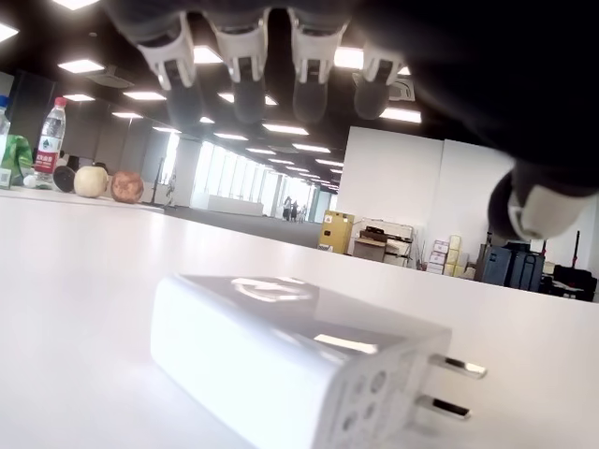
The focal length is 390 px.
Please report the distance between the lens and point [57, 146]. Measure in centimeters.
Depth: 76.6 cm.
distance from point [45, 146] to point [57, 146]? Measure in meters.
Best guess: 0.034 m.
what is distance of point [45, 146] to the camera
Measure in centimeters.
74.1 cm, roughly.
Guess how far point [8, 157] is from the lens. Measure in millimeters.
Approximately 568 mm.
